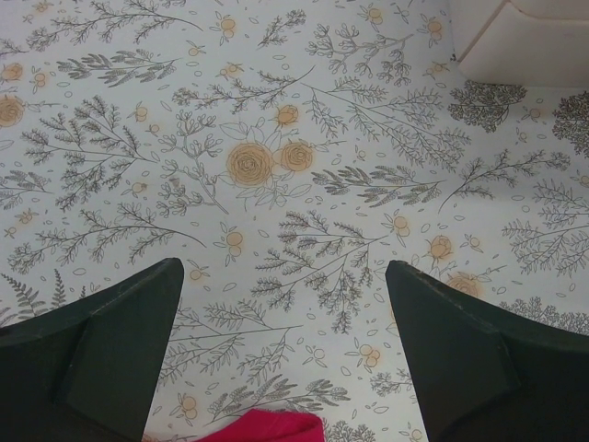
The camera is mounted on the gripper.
Looking at the image, does the magenta cloth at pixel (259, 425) sit to the right of the end effector? Reply YES or NO.
NO
Find the distance between the magenta cloth and the camera. (Unit: cm) Leave out the unit.
26.1
